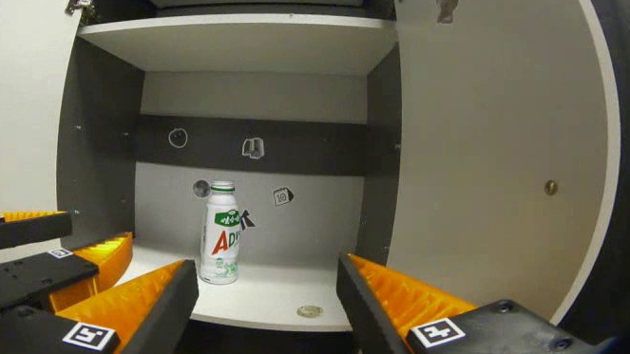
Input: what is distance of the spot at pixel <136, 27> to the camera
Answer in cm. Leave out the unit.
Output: 32.4
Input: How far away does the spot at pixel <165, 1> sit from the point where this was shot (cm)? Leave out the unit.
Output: 50.5
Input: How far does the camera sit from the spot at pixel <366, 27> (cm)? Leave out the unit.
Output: 34.9
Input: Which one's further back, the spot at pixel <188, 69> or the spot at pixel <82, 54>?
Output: spot at pixel <188, 69>
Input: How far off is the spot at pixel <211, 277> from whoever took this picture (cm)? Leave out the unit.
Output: 46.1
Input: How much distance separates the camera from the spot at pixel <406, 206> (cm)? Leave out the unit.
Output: 33.1
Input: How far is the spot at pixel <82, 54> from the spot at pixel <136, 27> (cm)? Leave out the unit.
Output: 11.9
